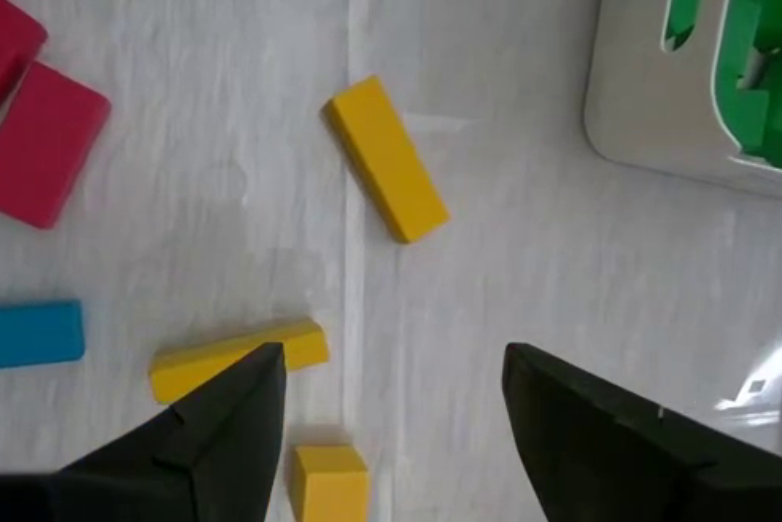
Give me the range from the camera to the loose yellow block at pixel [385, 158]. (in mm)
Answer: About 239 millimetres from the camera.
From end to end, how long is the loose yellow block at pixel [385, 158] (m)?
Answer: I'd say 0.075 metres.
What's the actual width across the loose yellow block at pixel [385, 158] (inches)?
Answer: I'd say 1.2 inches.
